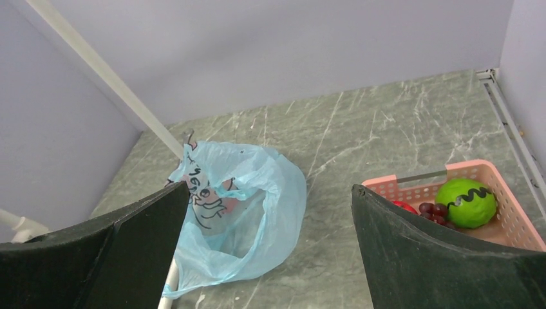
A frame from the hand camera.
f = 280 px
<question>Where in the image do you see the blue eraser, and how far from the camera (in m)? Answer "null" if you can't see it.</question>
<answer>null</answer>
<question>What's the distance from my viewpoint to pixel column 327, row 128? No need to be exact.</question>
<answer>about 0.74 m</answer>
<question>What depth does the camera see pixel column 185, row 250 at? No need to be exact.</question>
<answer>about 0.49 m</answer>
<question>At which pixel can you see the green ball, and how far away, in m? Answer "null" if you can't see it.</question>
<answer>column 475, row 203, 0.41 m</answer>
